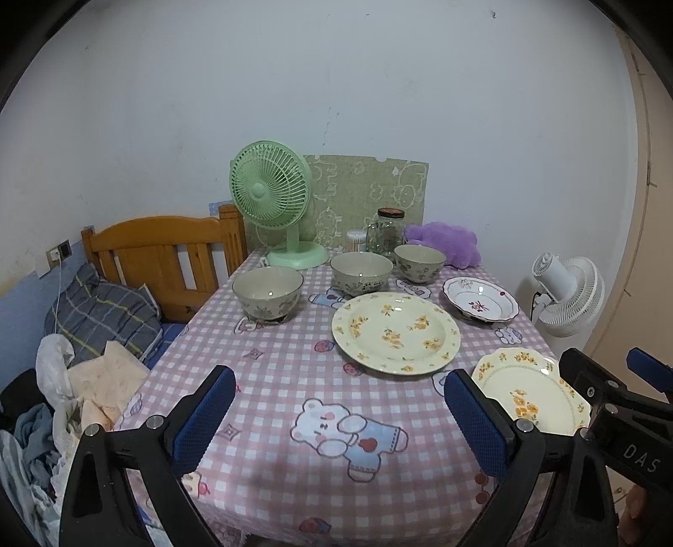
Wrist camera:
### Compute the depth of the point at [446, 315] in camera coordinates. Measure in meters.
roughly 0.424 meters

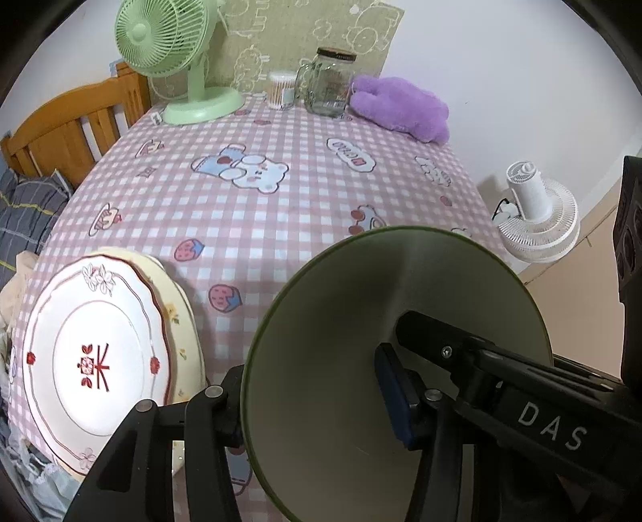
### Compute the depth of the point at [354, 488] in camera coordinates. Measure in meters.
roughly 0.080 meters

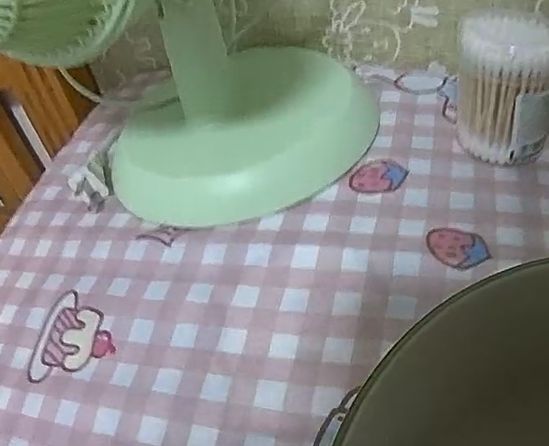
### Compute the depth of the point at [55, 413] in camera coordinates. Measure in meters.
roughly 0.217 meters

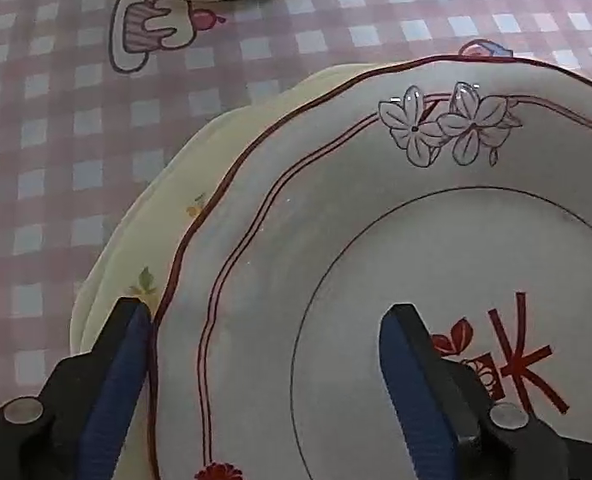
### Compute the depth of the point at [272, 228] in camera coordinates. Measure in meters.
roughly 0.119 meters

